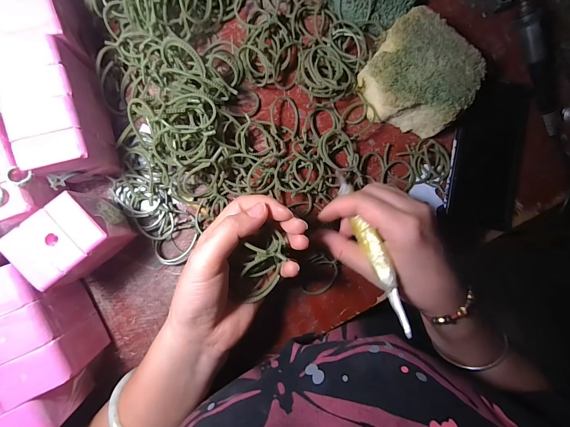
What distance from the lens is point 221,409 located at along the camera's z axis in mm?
198

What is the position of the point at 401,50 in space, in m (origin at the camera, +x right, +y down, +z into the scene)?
(0.108, -0.151, 0.270)

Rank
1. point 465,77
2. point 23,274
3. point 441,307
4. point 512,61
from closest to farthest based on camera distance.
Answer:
point 23,274
point 441,307
point 465,77
point 512,61

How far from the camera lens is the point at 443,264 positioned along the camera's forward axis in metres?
0.225

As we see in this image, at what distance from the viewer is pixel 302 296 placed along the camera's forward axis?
0.972 ft

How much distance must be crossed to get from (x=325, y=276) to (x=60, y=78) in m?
0.269

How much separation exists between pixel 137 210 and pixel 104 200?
28mm

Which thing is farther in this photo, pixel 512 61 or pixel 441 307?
pixel 512 61

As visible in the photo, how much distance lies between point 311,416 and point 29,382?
0.189 meters

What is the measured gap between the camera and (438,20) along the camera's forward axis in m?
0.277

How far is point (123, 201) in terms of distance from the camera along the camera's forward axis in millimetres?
264

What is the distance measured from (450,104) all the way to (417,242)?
0.496 feet

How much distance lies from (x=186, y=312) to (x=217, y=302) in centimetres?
2.2

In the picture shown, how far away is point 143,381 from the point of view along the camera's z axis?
8.72 inches

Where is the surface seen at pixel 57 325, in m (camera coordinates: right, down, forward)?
(-0.162, 0.080, 0.208)

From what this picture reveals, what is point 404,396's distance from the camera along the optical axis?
0.189m

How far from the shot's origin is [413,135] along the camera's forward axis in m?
0.315

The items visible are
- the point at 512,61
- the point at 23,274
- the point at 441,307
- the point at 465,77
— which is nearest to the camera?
the point at 23,274

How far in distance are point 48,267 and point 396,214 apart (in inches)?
9.82

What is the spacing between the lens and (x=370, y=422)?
0.583ft

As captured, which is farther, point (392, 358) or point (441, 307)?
point (441, 307)

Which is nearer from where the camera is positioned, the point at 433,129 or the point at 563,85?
the point at 433,129

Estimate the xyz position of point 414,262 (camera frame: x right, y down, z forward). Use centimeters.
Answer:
(9.8, 3.7, 22.1)
